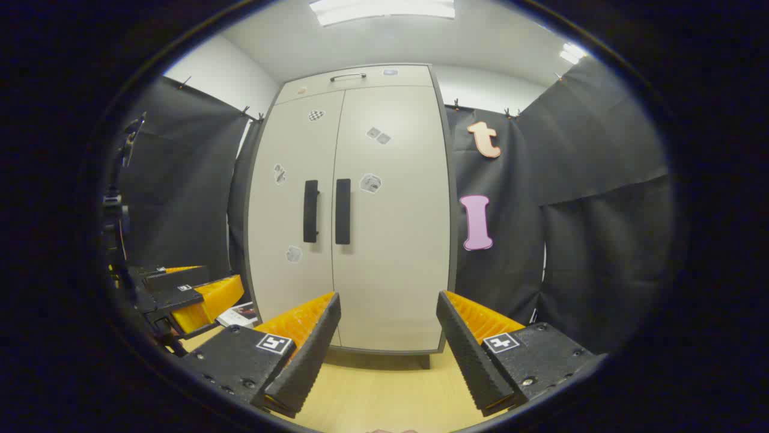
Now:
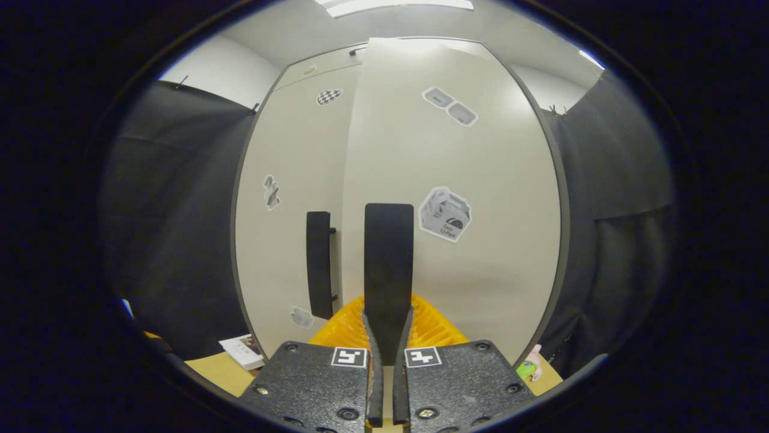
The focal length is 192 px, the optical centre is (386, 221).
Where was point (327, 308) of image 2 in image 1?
[313, 239]
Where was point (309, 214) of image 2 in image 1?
[306, 182]
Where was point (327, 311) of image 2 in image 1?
[312, 242]
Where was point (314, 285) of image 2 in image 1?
[306, 222]
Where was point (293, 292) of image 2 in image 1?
[290, 236]
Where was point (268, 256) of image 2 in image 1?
[274, 214]
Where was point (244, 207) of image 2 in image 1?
[257, 185]
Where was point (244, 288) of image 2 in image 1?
[251, 242]
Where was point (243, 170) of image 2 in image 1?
[256, 161]
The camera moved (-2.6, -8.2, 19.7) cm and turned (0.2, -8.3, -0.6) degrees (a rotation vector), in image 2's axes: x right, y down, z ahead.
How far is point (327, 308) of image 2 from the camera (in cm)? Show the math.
Same point in image 1: (313, 239)
Lens distortion: too large to triangulate
Estimated depth ≈ 20.0 cm
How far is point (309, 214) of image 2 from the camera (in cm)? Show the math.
Same point in image 1: (306, 182)
Lens distortion: too large to triangulate
Estimated depth ≈ 20.0 cm
